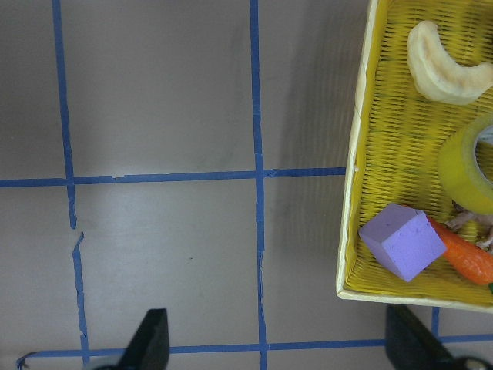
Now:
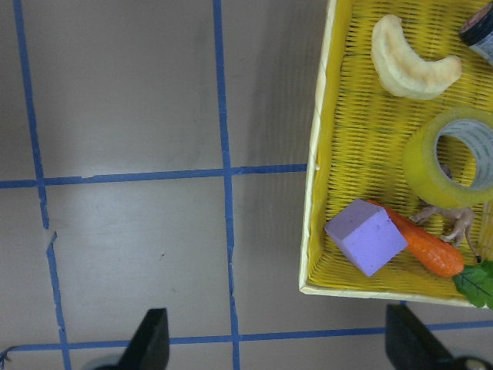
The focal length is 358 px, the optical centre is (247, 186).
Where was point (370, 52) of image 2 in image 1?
[405, 57]
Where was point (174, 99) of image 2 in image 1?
[209, 100]
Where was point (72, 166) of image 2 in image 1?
[103, 165]
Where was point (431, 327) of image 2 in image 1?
[464, 339]
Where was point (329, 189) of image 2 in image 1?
[363, 193]
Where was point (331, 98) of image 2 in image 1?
[368, 101]
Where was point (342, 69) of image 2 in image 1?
[377, 74]
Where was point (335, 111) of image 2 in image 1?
[370, 115]
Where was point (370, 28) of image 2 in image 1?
[405, 34]
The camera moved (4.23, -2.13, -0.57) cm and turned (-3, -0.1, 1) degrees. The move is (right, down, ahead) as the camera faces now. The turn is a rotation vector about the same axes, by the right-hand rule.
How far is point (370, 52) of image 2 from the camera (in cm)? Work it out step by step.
Same point in image 1: (405, 57)
Lens distortion: small
Corrected for the turn = (405, 57) rotated by (3, 0.1, -1) degrees = (407, 32)
Disparity in x = 407 - 370 = 37 px
Pixels from centre = 407 - 247 = 160 px
Depth = (focal length * move right - pixels from centre * move ahead) / disparity = (358 * 4.23 - 160 * (-0.57)) / 37 = (1514.34 - (-91.2)) / 37 = 1605.54 / 37 = 43.4 cm
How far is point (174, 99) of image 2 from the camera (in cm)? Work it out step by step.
Same point in image 1: (209, 100)
Lens distortion: small
Corrected for the turn = (209, 100) rotated by (3, 0.1, -1) degrees = (207, 81)
Disparity in x = 207 - 174 = 33 px
Pixels from centre = 207 - 247 = -40 px
Depth = (focal length * move right - pixels from centre * move ahead) / disparity = (358 * 4.23 - (-40) * (-0.57)) / 33 = (1514.34 - 22.8) / 33 = 1491.54 / 33 = 45.2 cm
